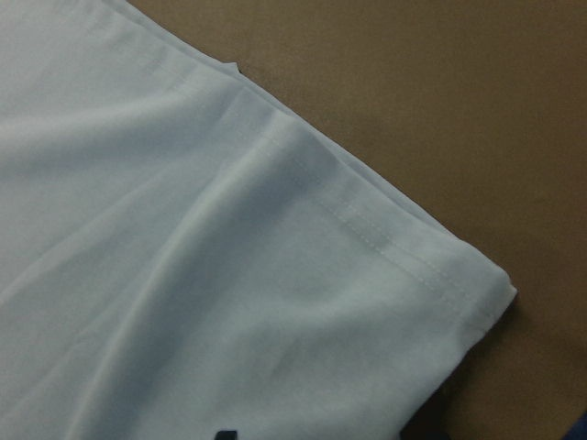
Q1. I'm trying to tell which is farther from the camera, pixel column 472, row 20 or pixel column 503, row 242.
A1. pixel column 472, row 20

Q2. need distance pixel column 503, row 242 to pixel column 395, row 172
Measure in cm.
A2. around 5.0 cm

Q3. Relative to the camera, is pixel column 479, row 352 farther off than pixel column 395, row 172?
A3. no

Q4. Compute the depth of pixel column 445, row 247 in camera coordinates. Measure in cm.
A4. around 16.5 cm

